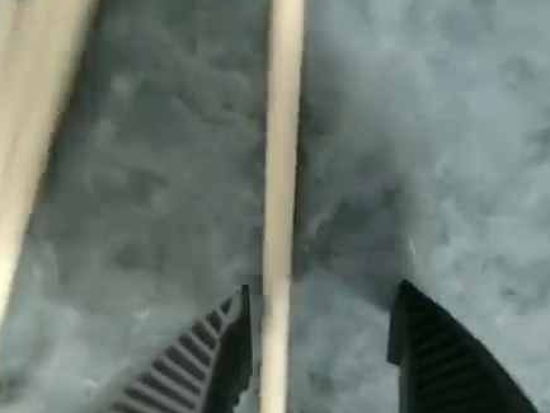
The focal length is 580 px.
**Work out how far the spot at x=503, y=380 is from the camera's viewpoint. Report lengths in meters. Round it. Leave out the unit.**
0.09

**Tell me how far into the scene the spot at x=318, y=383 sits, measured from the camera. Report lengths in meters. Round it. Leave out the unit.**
0.14

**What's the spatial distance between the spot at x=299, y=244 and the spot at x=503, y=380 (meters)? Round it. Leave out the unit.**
0.05

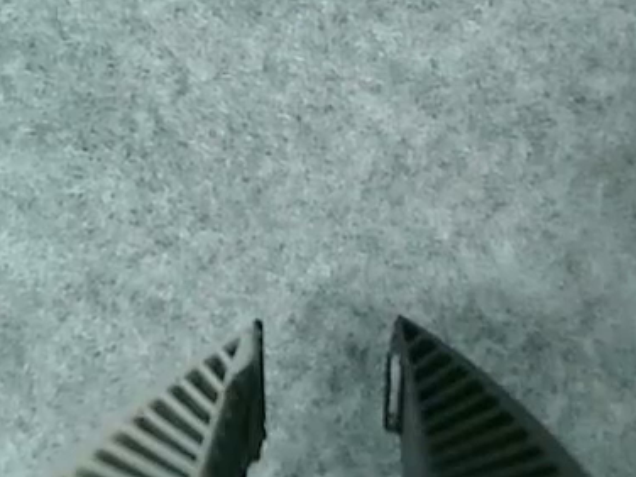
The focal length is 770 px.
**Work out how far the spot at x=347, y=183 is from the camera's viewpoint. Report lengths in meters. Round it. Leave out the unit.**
0.15

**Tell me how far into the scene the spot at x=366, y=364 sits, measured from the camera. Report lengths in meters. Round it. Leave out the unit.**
0.15

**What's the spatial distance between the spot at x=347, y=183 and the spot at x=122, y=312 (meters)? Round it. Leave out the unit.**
0.05

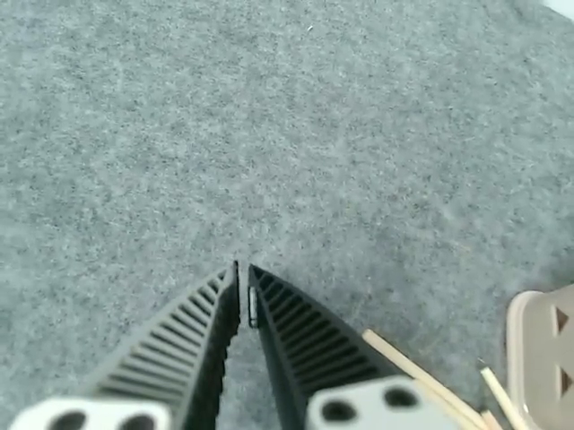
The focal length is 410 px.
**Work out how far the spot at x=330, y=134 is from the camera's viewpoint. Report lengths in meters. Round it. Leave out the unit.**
0.20

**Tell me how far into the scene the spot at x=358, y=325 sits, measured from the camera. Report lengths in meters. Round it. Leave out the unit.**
0.18

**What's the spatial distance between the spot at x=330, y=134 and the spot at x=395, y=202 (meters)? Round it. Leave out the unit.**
0.05

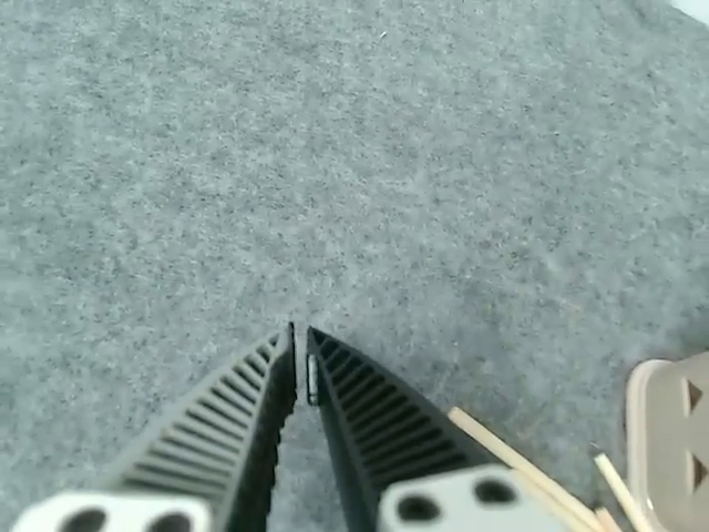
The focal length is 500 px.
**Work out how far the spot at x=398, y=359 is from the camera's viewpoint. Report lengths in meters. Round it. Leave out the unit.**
0.18

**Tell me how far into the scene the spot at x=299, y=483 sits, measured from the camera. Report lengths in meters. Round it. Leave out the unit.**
0.16

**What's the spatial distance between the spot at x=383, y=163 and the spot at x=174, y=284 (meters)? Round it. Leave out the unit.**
0.09

